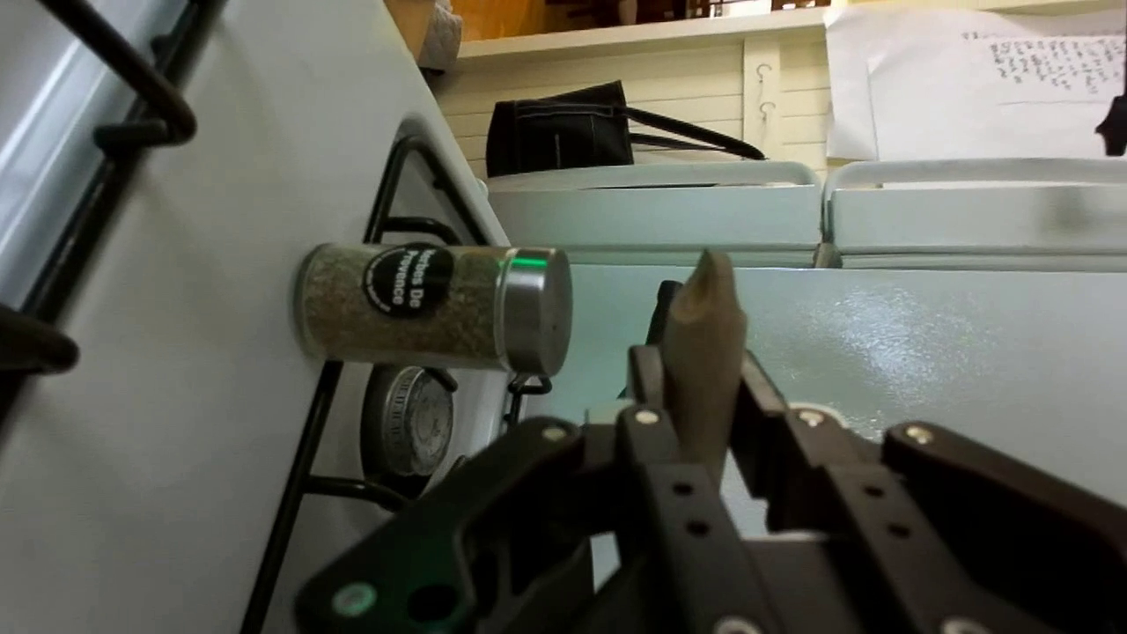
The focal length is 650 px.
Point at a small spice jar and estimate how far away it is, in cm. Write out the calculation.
Location: (412, 305)
Edges: (295, 293), (571, 313)
Apparent size = √((571 − 295)² + (313 − 293)²) = 277 px
Real size ≈ 9.4 cm
Distance = focal length × real size ÷ apparent size = 650 × 9.4 ÷ 277 = 22.1 cm
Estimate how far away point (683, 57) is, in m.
1.657
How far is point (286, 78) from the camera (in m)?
0.216
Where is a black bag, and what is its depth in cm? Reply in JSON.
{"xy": [565, 130], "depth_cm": 150.9}
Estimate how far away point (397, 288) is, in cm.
21.1
